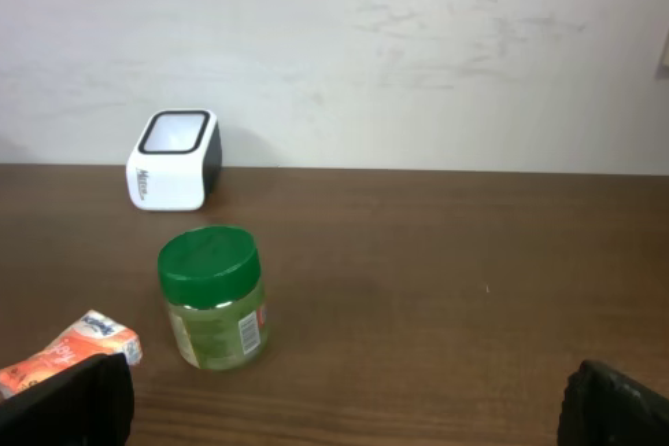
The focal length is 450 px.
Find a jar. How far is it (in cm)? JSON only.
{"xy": [209, 260], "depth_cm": 29.0}
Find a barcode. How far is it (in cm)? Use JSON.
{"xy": [251, 339], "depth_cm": 31.2}
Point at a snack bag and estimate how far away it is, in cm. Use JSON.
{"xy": [95, 335], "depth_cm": 30.6}
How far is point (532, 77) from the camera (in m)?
0.55
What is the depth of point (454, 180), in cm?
59.3
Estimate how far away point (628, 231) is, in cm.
47.4
